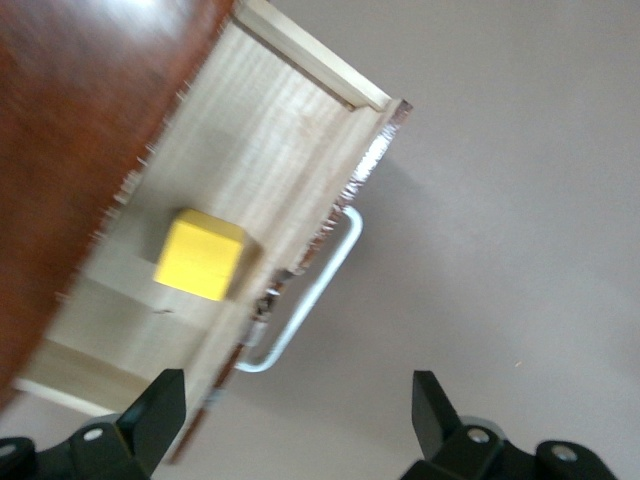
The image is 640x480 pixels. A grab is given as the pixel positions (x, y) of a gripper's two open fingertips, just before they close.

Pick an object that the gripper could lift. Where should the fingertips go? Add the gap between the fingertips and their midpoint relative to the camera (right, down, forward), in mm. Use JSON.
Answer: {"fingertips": [[158, 233], [246, 265]], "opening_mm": 72, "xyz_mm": [-94, 5, 306]}

